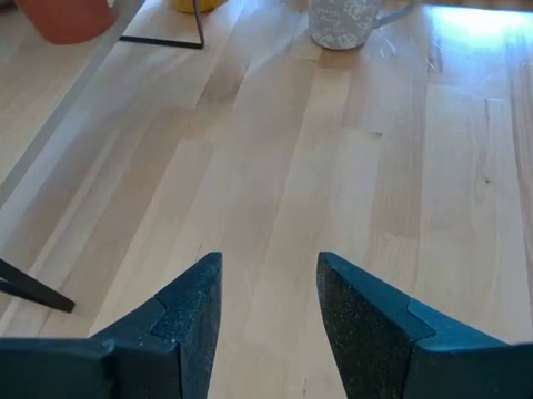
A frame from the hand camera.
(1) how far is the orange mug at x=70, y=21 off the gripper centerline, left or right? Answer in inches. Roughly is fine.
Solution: left 6 in
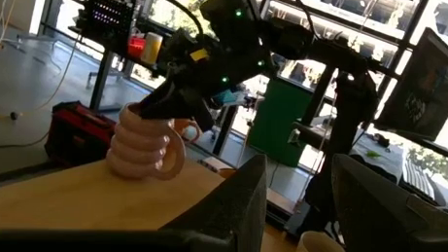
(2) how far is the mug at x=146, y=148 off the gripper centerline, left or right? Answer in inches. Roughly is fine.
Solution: left 8 in
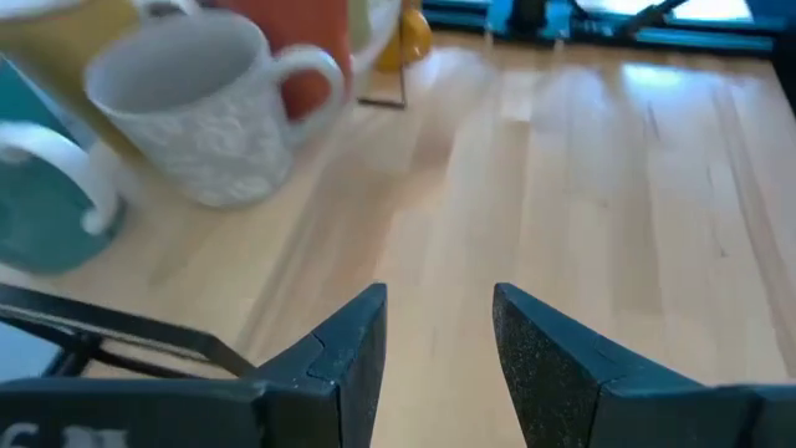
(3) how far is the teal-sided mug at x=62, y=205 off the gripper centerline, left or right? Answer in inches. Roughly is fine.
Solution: left 8 in
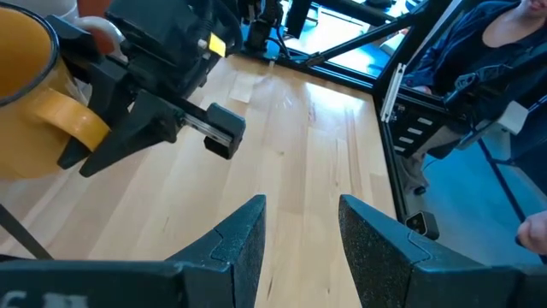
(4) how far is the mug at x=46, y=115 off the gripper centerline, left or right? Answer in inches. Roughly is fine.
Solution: left 7 in
